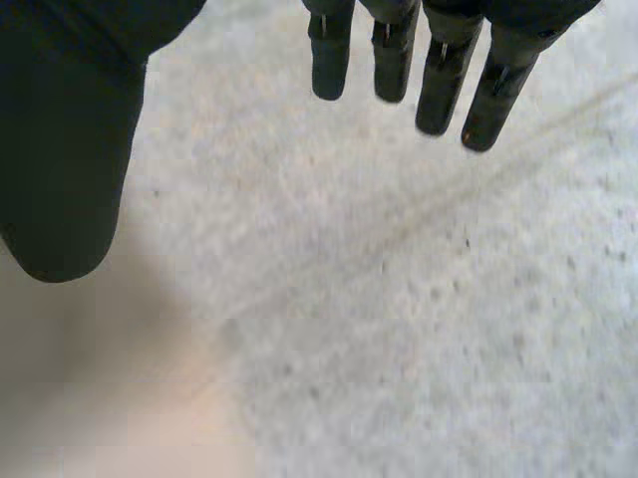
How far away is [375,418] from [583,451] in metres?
0.218

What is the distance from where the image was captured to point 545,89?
0.574 metres

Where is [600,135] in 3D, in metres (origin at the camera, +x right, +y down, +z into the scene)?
(0.395, -0.139, 0.539)

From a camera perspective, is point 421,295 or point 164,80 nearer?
point 421,295

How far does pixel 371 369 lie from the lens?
0.456 m

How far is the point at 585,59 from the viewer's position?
0.589 m

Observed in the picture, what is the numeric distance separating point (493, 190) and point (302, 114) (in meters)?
0.296

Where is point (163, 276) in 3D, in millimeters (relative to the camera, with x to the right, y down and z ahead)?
(-200, 54, 519)

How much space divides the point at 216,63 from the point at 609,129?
1.965 feet

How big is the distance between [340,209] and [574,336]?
0.317 meters

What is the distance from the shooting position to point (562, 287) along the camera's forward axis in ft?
1.546

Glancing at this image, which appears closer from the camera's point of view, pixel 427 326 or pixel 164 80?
pixel 427 326

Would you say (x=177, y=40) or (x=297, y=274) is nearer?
(x=297, y=274)

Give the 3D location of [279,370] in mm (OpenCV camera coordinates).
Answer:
(-42, 160, 464)

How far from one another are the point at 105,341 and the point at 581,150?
0.680m

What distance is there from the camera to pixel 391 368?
455 millimetres

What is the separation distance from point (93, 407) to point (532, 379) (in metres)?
0.513

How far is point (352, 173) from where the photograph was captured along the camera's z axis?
1.810 feet

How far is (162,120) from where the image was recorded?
61.2 cm

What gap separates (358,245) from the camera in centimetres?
51.2

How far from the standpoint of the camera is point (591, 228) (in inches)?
19.45
